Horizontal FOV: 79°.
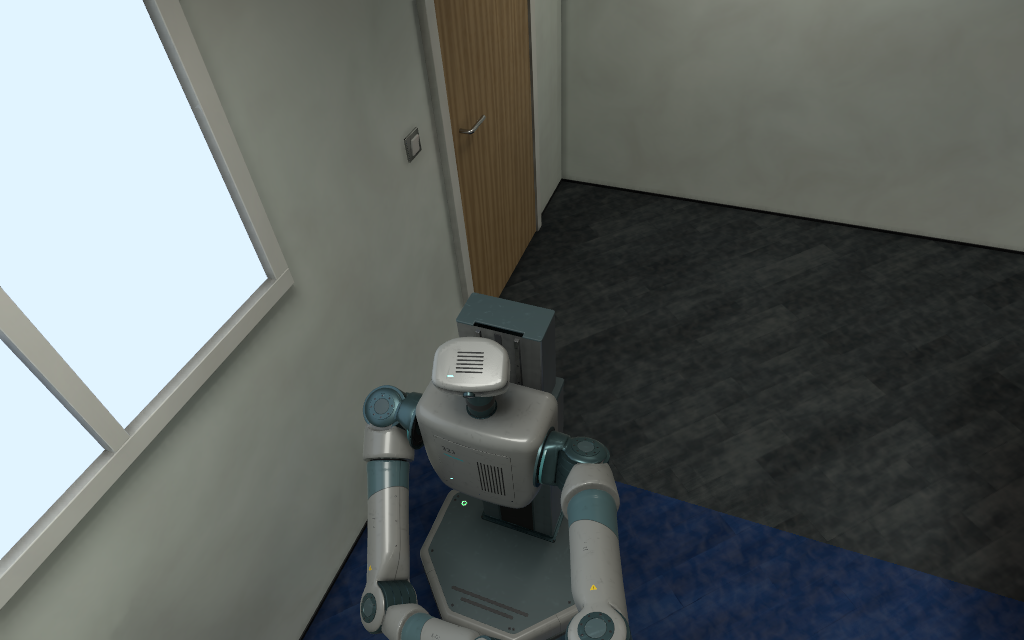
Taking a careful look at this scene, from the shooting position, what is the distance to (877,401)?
260.9cm

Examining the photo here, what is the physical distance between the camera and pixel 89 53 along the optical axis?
100.1cm

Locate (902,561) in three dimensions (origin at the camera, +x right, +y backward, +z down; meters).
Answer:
(1.338, -2.146, 0.827)

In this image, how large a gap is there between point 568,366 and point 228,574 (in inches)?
63.92

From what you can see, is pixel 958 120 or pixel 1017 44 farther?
pixel 958 120

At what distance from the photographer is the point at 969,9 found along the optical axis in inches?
101.42

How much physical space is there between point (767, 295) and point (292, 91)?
7.975 ft

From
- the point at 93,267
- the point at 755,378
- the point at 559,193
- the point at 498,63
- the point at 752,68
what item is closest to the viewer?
the point at 93,267

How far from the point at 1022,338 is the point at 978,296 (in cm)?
28.1

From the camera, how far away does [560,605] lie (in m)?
1.86

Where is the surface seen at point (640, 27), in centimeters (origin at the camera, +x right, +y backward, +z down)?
(63.4, -309.2, -144.4)

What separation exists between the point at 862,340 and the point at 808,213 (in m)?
0.91

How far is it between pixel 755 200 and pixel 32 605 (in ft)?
11.39

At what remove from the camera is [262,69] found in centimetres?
137.0

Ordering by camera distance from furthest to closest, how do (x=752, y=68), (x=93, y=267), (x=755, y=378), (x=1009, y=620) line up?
(x=752, y=68), (x=755, y=378), (x=1009, y=620), (x=93, y=267)

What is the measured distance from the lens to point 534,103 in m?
3.01

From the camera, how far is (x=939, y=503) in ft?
7.49

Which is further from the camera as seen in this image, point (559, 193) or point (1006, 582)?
point (559, 193)

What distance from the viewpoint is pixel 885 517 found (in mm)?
2258

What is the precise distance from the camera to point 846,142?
3.12 metres

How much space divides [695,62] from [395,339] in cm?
208.3

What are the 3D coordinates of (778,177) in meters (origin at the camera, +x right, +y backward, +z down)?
(1.434, -3.369, -0.767)
